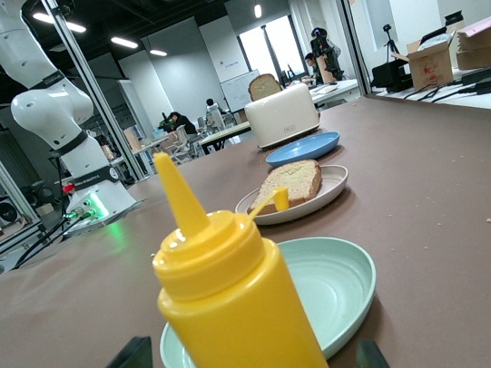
Self-check: in my camera frame, up or down to aim at the yellow squeeze bottle?
A: down
B: up
B
If I'm looking through this camera, how far away is the yellow squeeze bottle?
A: 0.108 m
B: 0.918 m
C: 0.450 m
D: 0.221 m
A
What's the sideways correction so the jaws line up with the yellow squeeze bottle (m)?
left by 0.006 m
